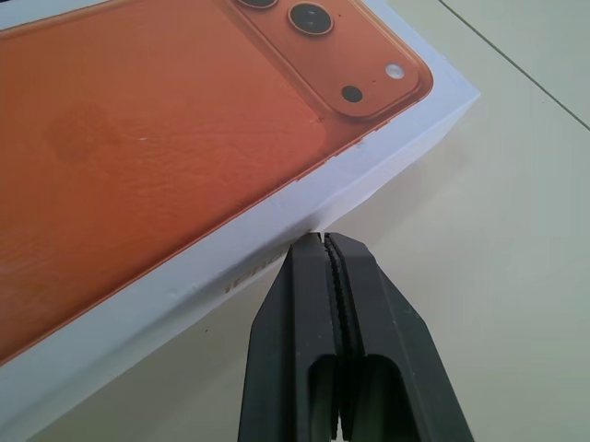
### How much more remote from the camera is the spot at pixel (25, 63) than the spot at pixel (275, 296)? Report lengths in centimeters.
The spot at pixel (25, 63) is 2.2 cm farther back.

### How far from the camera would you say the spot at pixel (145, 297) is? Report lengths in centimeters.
7.6 cm or so.

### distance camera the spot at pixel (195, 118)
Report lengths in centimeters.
I'd say 9.6 cm.

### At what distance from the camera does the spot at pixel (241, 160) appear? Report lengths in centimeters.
Roughly 9.3 cm from the viewpoint.

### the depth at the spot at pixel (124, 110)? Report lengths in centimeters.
Estimated at 9.4 cm.

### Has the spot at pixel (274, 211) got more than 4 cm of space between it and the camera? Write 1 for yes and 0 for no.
1

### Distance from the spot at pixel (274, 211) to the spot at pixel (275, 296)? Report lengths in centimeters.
The distance is about 2.5 cm.

